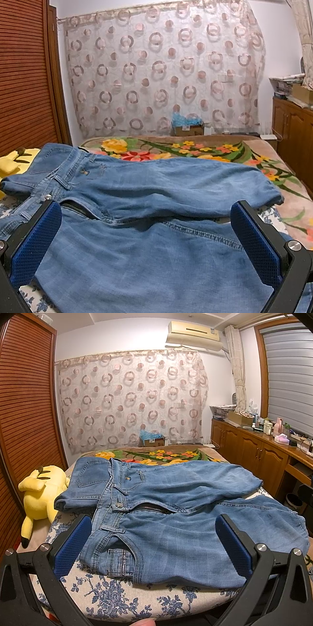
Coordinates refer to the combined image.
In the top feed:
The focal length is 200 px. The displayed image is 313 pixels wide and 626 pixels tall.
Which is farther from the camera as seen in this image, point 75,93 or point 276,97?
point 75,93

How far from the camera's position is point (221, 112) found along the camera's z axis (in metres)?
2.12

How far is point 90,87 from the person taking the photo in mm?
2244

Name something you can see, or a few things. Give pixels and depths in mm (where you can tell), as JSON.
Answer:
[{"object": "flowered blanket", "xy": [180, 150], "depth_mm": 1291}, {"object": "pants", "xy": [164, 266]}]

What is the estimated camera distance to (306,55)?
1472 mm

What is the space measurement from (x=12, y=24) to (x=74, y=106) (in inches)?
59.39

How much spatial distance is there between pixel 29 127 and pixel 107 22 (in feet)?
5.16

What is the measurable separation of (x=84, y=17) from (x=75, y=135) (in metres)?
1.48

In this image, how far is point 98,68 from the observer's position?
2.16m

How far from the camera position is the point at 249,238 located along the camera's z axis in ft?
0.31

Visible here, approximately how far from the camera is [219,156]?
116.2 cm

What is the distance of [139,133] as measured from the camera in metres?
2.35

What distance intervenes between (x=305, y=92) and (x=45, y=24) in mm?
2126

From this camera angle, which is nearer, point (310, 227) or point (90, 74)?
point (310, 227)

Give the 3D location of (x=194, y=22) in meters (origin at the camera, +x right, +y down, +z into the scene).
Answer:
(0.414, -1.384, 1.860)

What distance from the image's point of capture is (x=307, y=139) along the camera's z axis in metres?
1.35

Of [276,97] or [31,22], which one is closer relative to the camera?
[31,22]

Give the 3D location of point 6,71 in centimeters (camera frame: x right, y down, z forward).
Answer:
(-85.7, -48.5, 91.2)
